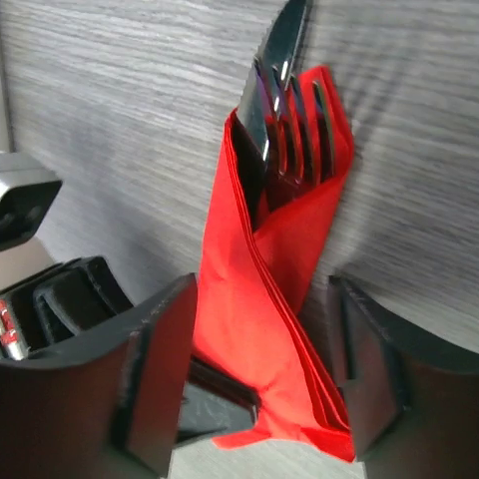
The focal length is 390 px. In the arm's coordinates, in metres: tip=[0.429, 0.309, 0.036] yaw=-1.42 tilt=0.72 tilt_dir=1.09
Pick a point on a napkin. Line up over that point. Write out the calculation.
Napkin: pixel (255, 273)
Where the gripper would land: (262, 286)
Offset right in the picture ≈ -0.003 m
Offset up in the picture ≈ 0.005 m
Picture right, in the arm's axes = (cos(yaw), sin(yaw)) = (cos(-1.42), sin(-1.42)) = (0.150, -0.989)
Picture up, in the arm's axes = (-sin(yaw), cos(yaw)) = (0.989, 0.150)
Move = offset right * picture right + offset up * picture up = -0.003 * (0.150, -0.989) + 0.005 * (0.989, 0.150) = (0.004, 0.004) m
Goal = tip + move = (0.429, 0.309) + (0.004, 0.004) = (0.433, 0.313) m
Length of the move = sqrt(0.004^2 + 0.004^2) = 0.006 m
Already lined up (within 0.02 m)? 0.006 < 0.02, so yes
